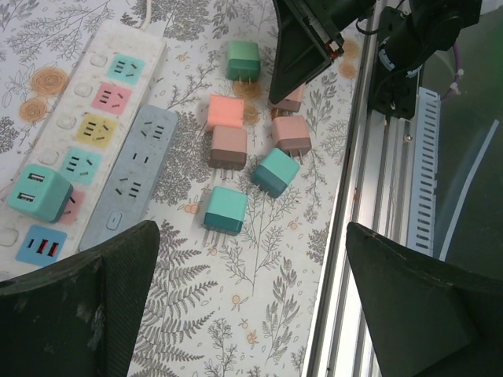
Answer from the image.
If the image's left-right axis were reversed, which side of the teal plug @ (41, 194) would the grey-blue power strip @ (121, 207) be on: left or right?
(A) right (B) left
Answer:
(B) left
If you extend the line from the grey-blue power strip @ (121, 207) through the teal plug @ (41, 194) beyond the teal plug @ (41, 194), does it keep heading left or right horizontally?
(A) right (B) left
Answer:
(B) left
